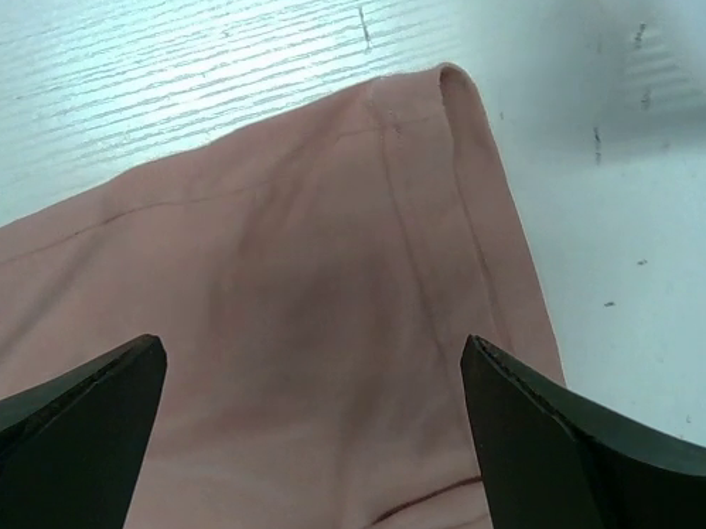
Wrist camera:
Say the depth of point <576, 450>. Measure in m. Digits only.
0.082
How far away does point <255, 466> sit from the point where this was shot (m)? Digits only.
0.250
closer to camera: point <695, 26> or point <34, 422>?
point <34, 422>
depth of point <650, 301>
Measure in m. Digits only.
0.245
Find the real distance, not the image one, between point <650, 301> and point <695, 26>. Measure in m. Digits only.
0.113
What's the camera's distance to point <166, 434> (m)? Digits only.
0.243
